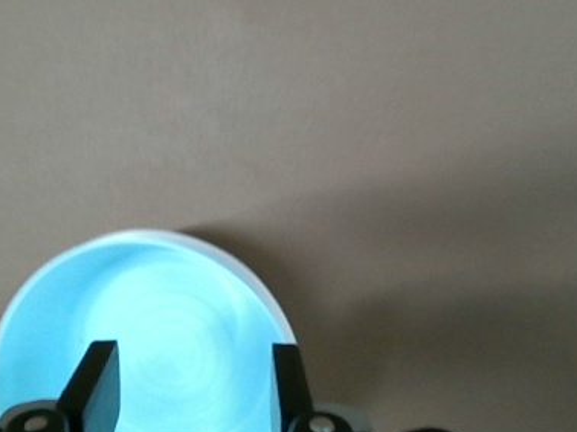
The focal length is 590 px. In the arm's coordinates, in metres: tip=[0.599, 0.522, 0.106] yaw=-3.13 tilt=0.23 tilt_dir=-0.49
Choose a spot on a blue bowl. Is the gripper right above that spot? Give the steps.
Blue bowl: at (193, 319)
Spot straight below the gripper: (245, 306)
Error right in the picture ≈ -0.023 m
Error up in the picture ≈ -0.007 m
Picture right, in the arm's axes = (cos(yaw), sin(yaw)) = (cos(-3.13), sin(-3.13)) = (-1.000, -0.012)
Picture up, in the arm's axes = (-sin(yaw), cos(yaw)) = (0.012, -1.000)
Move = error right * picture right + error up * picture up = -0.023 * (-1.000, -0.012) + (-0.007) * (0.012, -1.000) = (0.023, 0.007) m
Target = tip + move = (0.599, 0.522) + (0.023, 0.007) = (0.622, 0.529) m
Distance to move = sqrt(0.023^2 + 0.007^2) = 0.024 m
Lined up (within 0.02 m)? 0.024 >= 0.02, so no
